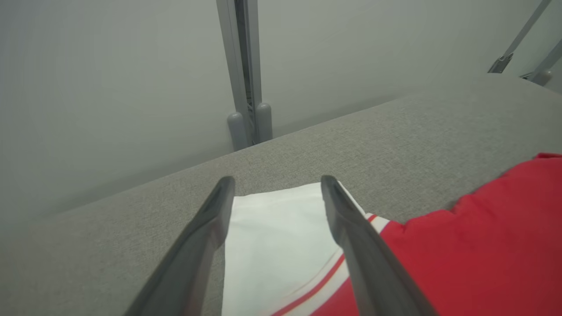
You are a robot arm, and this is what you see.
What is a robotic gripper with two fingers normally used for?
It is normally used for grasping, holding and moving objects.

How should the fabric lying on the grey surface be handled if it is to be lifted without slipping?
It should be pinched firmly at a fold or an edge and raised slowly.

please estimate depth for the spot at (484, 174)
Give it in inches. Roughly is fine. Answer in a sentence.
I'd estimate 9 inches.

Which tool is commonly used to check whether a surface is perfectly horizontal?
A spirit level

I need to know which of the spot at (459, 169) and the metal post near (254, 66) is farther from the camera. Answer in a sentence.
My answer is the metal post near (254, 66).

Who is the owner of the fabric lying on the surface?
The photo does not show who owns the fabric, so this cannot be determined.

